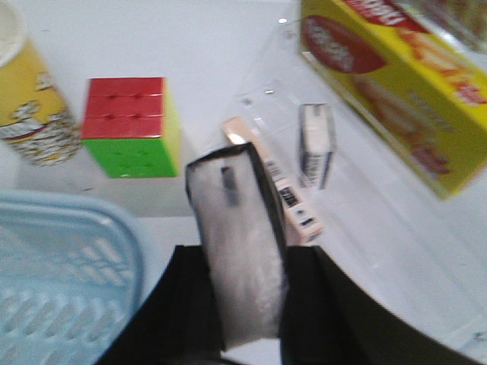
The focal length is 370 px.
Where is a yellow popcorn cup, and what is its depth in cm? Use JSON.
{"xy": [38, 125], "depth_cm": 41.1}
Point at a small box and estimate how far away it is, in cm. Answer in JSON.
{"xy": [131, 125], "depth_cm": 40.4}
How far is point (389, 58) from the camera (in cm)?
27.2
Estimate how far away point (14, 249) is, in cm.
31.7
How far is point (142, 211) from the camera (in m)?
0.46
